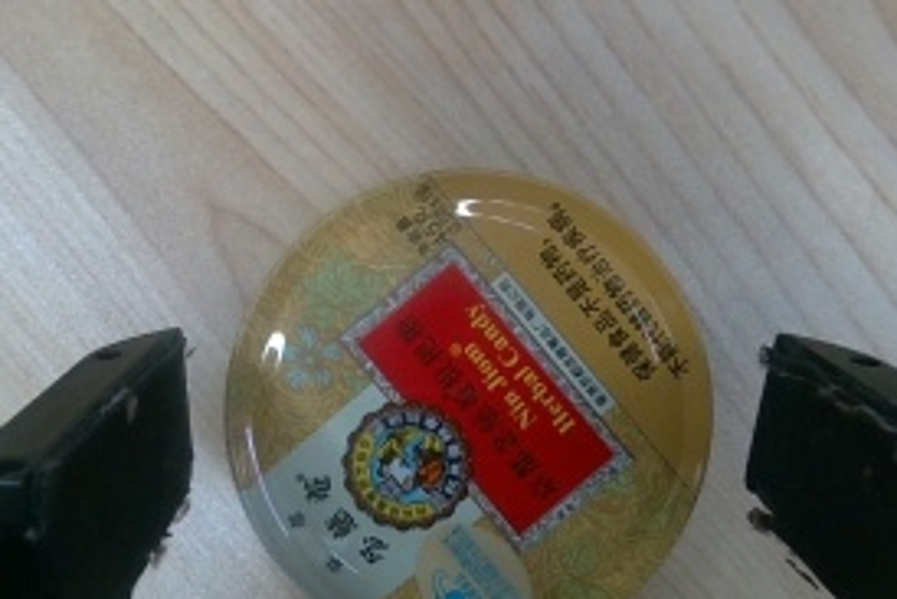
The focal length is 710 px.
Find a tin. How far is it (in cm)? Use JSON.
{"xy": [466, 407], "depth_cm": 10.1}
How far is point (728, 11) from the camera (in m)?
0.124
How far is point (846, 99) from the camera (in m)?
0.125
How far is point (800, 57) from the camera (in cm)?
12.5
